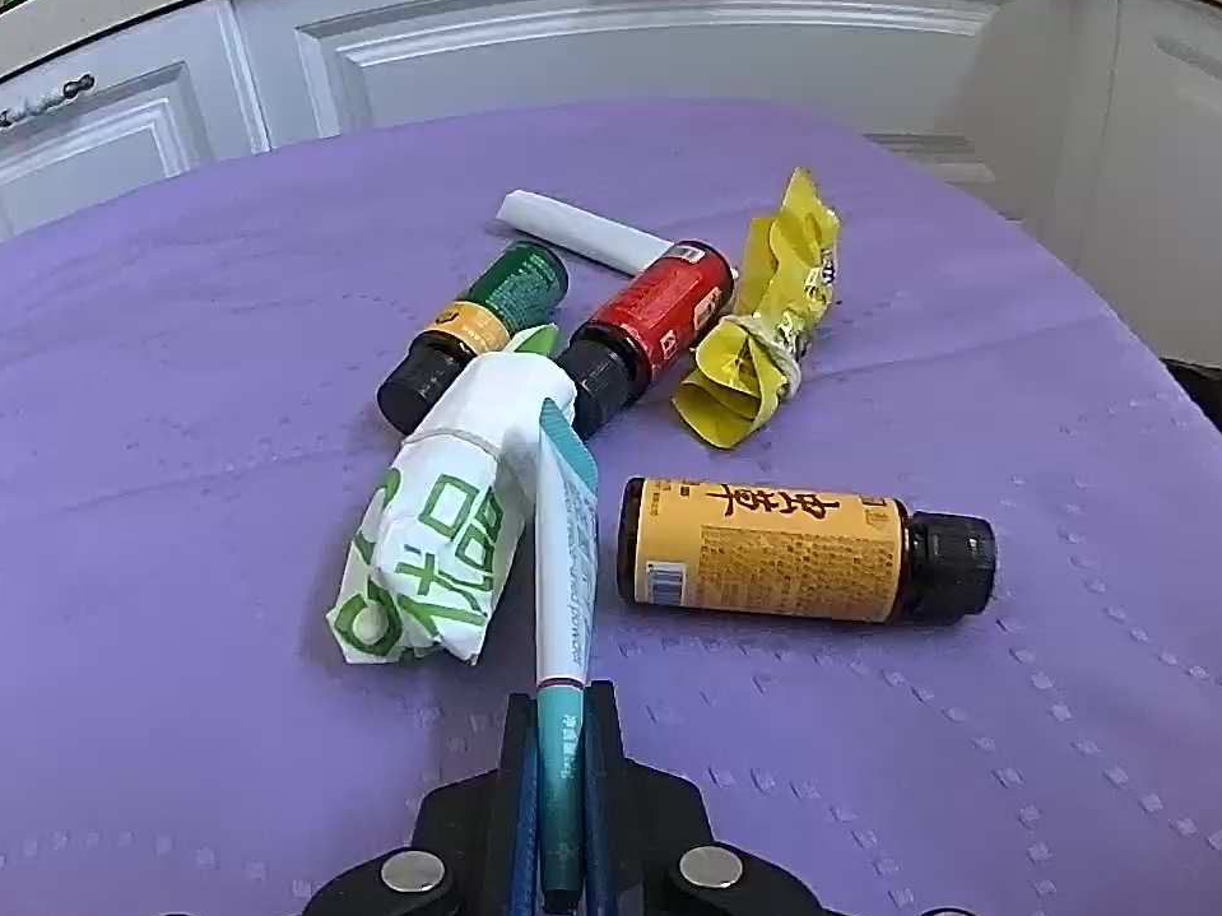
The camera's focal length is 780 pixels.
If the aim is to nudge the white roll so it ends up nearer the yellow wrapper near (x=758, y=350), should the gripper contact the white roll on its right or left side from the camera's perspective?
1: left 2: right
1
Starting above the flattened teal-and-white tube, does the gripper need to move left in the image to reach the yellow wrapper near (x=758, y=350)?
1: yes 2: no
2
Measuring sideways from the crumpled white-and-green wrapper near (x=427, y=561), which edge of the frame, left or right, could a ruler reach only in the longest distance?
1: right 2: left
1
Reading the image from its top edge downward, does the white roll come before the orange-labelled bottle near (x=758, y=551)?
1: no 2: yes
2
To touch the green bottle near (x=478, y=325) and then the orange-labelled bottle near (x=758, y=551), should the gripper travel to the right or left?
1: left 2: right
2
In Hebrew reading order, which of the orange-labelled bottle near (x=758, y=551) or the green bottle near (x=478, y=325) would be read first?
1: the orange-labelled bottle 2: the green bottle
1
